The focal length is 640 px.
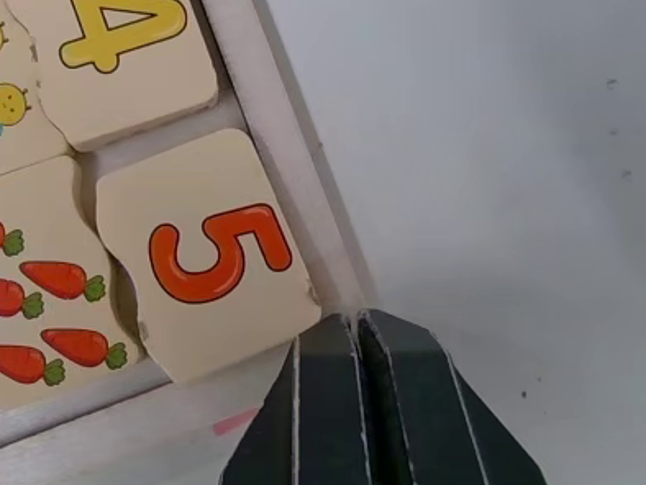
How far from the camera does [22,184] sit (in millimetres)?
100

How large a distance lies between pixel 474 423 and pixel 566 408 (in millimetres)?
46

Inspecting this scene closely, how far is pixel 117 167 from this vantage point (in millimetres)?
106

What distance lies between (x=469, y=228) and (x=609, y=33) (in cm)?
4.4

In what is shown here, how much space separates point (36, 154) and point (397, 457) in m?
0.074

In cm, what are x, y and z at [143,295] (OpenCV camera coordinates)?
(-2.9, 0.9, 10.1)

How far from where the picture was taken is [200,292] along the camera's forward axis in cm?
10.1

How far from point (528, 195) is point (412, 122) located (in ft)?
0.078

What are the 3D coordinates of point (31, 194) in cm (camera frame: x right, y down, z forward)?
(-4.7, -0.8, 10.0)

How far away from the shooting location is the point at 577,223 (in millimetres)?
113

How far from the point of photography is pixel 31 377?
97 mm

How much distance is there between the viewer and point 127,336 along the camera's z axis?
100 millimetres

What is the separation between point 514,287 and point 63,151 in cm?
7.8

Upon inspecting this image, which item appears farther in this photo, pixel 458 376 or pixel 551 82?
pixel 551 82

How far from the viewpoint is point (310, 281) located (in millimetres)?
104

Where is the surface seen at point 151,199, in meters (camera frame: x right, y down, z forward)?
(-0.028, -0.007, 0.103)

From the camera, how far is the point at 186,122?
0.108 metres

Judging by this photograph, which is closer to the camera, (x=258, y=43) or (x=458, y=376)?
(x=458, y=376)

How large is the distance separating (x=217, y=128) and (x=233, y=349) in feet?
0.122

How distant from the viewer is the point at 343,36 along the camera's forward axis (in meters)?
0.112

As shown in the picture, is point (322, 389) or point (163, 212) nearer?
point (322, 389)
